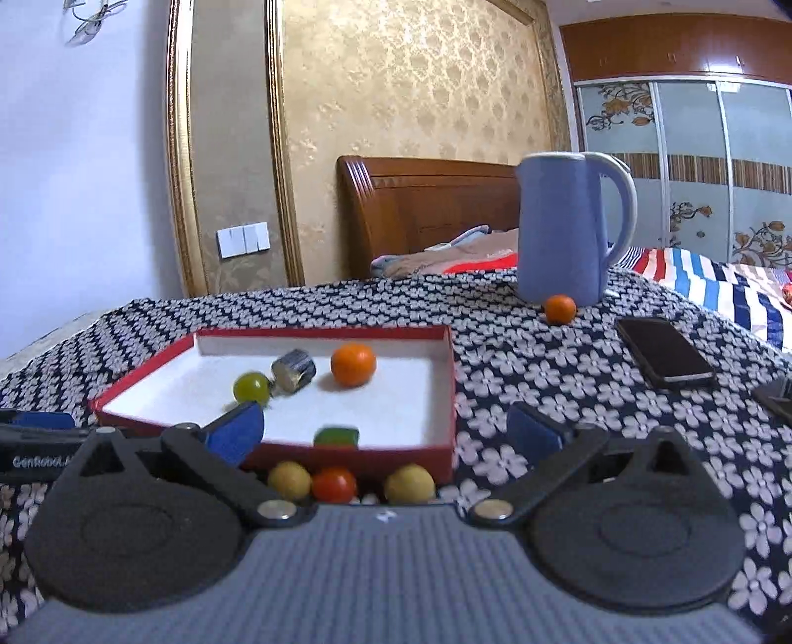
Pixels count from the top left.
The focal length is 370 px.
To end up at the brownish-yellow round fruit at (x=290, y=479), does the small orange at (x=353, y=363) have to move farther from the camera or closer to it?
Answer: closer
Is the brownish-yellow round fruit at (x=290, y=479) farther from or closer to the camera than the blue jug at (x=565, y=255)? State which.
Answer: closer
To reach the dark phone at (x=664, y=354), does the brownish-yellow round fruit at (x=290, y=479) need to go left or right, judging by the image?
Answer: right
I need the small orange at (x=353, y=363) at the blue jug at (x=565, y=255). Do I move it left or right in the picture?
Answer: right
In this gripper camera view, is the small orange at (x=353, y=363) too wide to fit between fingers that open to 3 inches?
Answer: no
